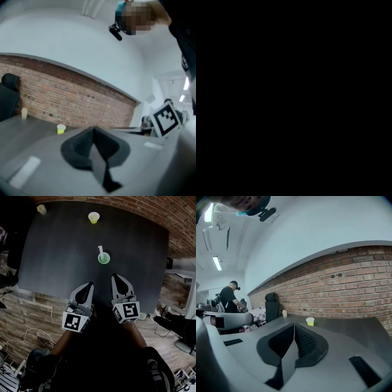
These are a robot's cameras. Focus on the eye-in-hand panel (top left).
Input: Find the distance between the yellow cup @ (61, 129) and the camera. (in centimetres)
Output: 39.3cm
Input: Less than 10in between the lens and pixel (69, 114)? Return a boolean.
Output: false
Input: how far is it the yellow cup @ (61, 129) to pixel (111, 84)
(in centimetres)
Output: 71.4cm
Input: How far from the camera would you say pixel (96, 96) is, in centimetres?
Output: 76.0cm
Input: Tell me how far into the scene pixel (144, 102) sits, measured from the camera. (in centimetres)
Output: 105.6cm
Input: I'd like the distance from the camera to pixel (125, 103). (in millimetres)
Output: 1034mm
